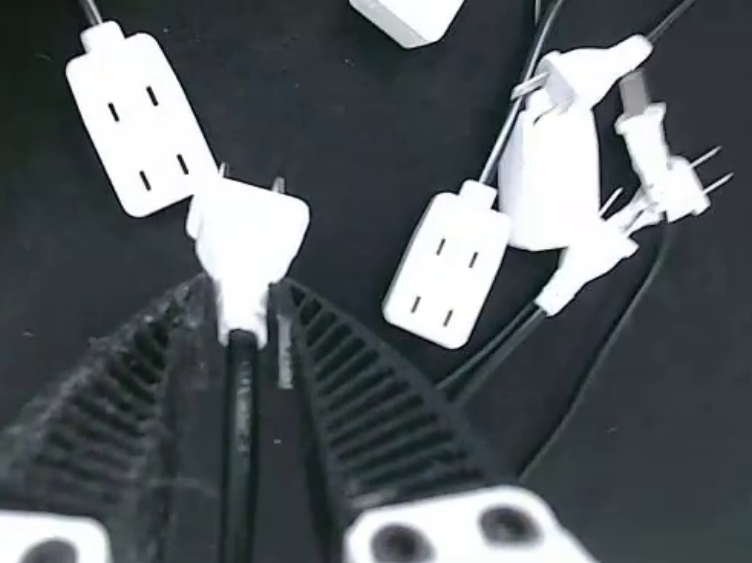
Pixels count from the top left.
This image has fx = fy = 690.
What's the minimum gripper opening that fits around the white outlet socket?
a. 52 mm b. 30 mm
b. 30 mm
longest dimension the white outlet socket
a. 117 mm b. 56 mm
b. 56 mm
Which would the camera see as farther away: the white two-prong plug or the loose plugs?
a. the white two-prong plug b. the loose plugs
b. the loose plugs
